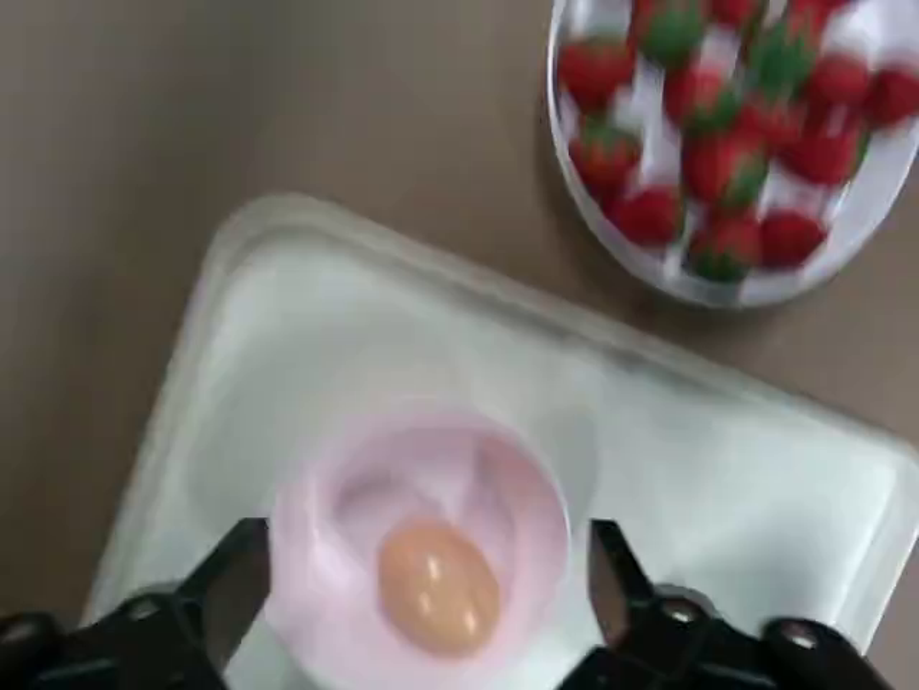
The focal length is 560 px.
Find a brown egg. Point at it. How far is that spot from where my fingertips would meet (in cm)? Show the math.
Where the fingertips would meet: pixel (432, 534), depth ≈ 15.6 cm
Brown egg: pixel (434, 584), depth ≈ 22.6 cm
Ahead = object depth - fingertip depth = 22.6 - 15.6 = 7.0 cm
Right of the fingertips ≈ -0.3 cm
Down from the fingertips ≈ 4.4 cm
Total distance = sqrt(ahead^2 + right^2 + down^2) = sqrt(7.0^2 + (-0.3)^2 + 4.4^2) = 8.3 cm
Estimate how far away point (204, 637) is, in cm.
10.5
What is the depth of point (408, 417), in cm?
23.5
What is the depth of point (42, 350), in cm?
22.1
